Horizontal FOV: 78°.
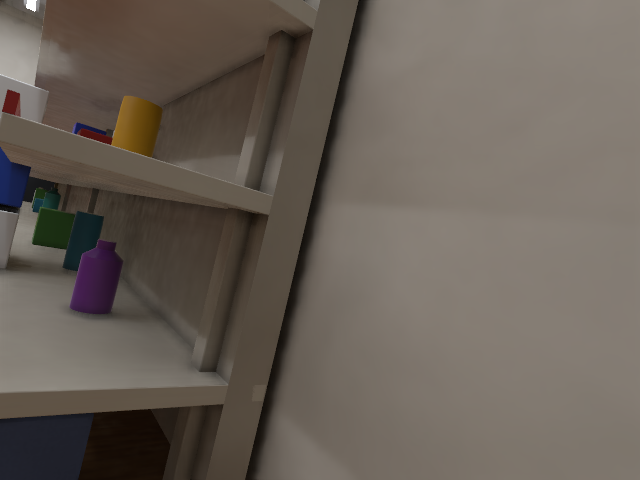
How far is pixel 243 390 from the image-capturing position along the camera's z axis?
0.878 metres

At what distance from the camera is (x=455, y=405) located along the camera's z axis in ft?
1.922

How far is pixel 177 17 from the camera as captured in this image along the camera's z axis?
95.7 centimetres

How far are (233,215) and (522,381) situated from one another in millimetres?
650

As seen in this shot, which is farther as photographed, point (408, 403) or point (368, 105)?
point (368, 105)

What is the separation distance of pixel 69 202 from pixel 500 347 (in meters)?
4.561

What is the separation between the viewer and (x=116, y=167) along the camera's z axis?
0.672 metres

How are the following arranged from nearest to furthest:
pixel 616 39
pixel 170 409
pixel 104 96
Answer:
1. pixel 616 39
2. pixel 170 409
3. pixel 104 96

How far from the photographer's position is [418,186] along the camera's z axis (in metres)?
0.721

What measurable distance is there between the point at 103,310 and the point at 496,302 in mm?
1043

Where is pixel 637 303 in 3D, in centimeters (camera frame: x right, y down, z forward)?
(35.7, 7.1, 44.4)

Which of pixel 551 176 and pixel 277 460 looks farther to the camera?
pixel 277 460

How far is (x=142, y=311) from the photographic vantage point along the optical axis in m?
1.280

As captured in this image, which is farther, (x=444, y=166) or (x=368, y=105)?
(x=368, y=105)

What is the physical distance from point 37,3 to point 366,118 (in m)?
6.936

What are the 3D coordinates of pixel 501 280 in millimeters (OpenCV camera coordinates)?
(261, 58, 569)

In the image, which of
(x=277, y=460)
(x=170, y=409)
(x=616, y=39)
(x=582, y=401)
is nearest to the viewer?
(x=582, y=401)

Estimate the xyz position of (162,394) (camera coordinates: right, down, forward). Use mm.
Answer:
(-306, 301, 769)

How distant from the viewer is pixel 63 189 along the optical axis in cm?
492.5

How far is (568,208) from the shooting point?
1.703ft

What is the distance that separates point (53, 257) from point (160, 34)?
51.53 inches

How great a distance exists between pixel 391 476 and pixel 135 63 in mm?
1412

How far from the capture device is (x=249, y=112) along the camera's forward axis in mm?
1045
